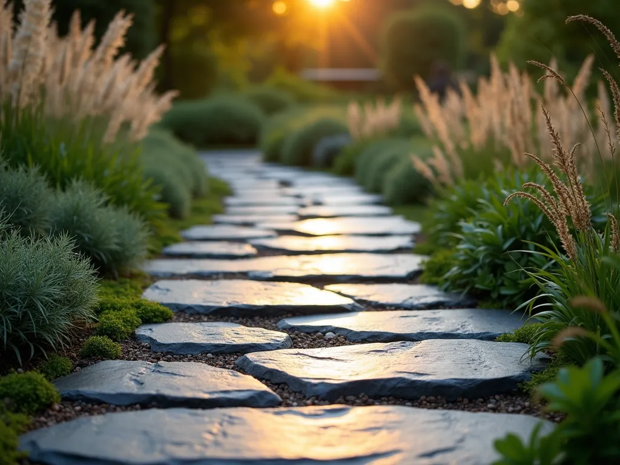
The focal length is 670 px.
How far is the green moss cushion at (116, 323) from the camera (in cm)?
281.6
